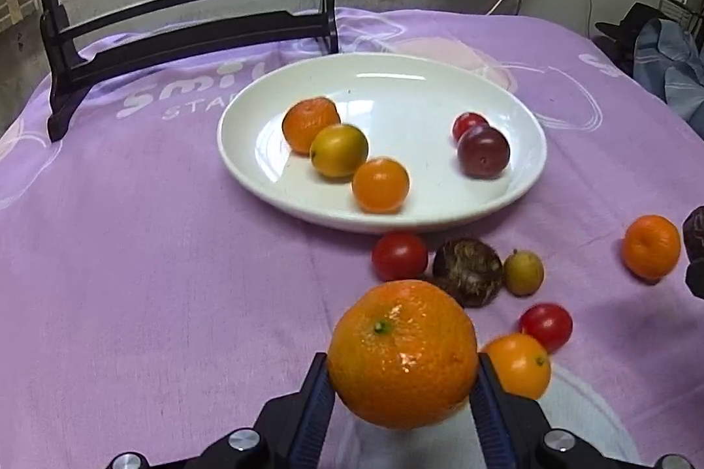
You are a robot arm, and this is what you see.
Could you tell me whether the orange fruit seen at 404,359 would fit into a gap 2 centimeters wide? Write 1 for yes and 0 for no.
0

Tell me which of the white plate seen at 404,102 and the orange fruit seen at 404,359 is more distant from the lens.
white plate

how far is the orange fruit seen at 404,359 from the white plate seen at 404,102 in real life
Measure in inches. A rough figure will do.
12

